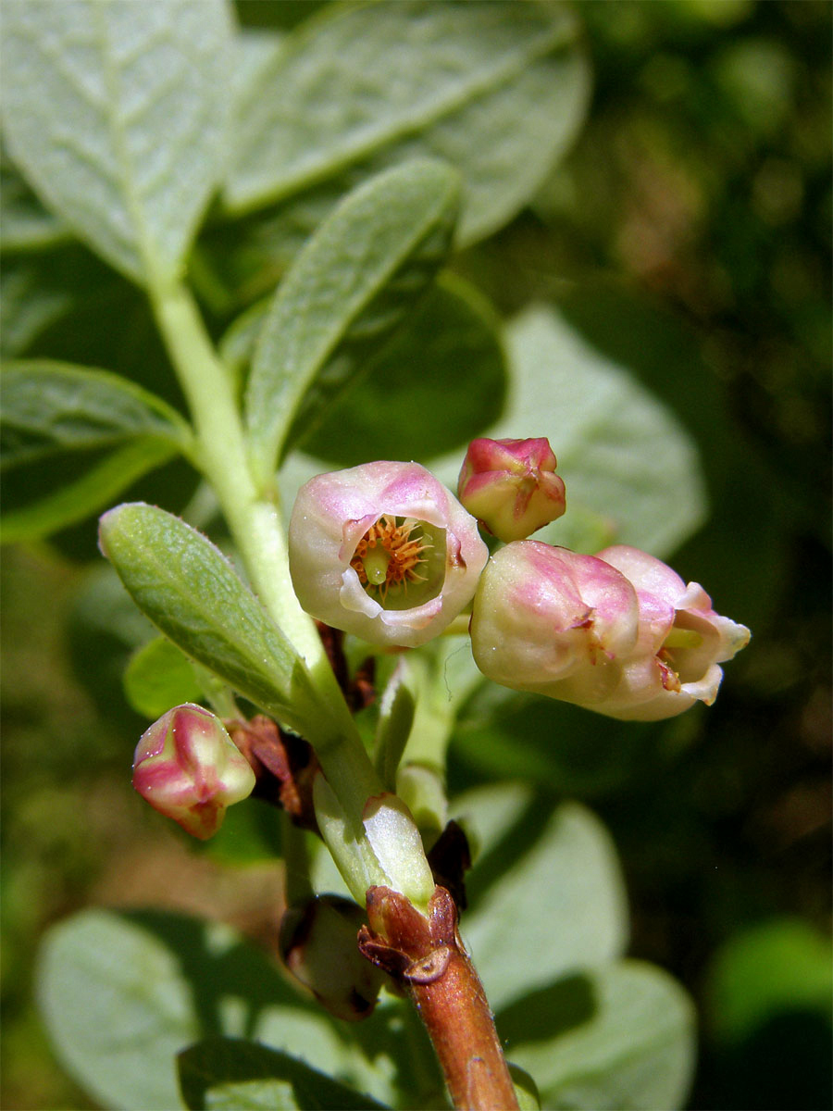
### What distance is the ring of stamen from the camera at? A rough figure will do. Tell me briefly.
Approximately 41mm.

### Tell me the distance from the viewpoint to the green stem at pixel (257, 534). A rough figure will do. Tell me briefly.
The depth is 46mm.

### Of the two, the point at (296, 182) and the flower cluster, which is closest to the camera? Tell me briefly.
The flower cluster is nearer the lens.

### how far away is the green leaf at pixel (345, 296) from the camera in this shot
A rough figure will do. Tell me briefly.
Approximately 49mm.

### What depth does the camera see the point at (153, 768) at? A rough figure will do. Tell me briefly.
It's roughly 38mm from the lens.

### Is the point at (335, 240) in excess of 20mm from the lens? Write 1 for yes and 0 for no.
1

### Looking at this photo, what's the depth of the point at (30, 419)? A rough figure will do. Tell me briefly.
I'd say 51mm.

### How far from the green stem at pixel (257, 534) is the flower cluster at pixel (515, 592)? A rough figure will do. Tell me briefly.
11mm

